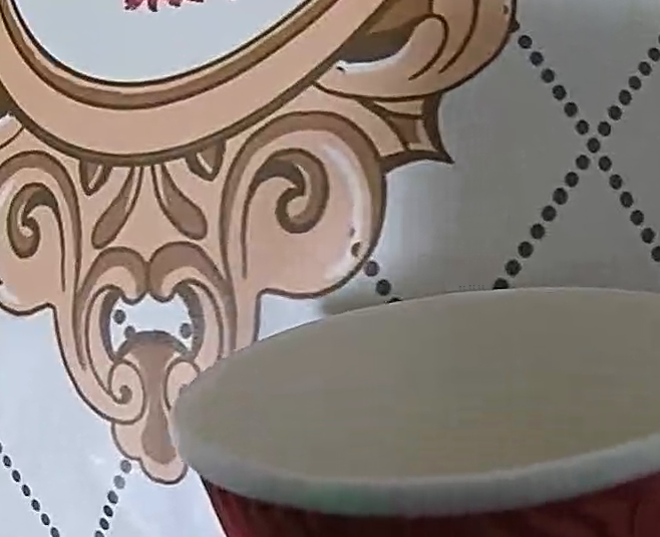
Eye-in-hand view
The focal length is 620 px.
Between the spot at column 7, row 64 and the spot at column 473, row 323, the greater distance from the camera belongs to the spot at column 7, row 64.
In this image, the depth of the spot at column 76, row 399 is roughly 139 mm.
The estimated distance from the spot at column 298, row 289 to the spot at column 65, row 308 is 59 mm.
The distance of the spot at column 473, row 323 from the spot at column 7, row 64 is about 138 mm.
